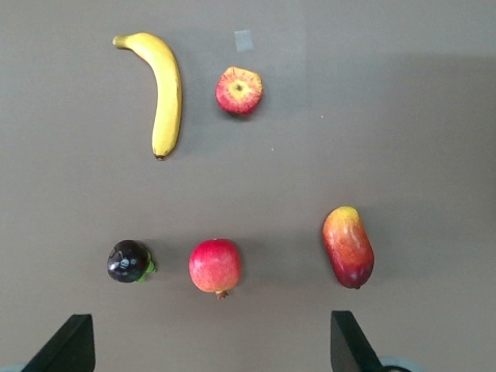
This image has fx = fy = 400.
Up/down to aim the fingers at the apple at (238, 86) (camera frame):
up
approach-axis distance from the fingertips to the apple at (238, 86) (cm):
39.5
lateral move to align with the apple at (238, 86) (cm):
right 0.7
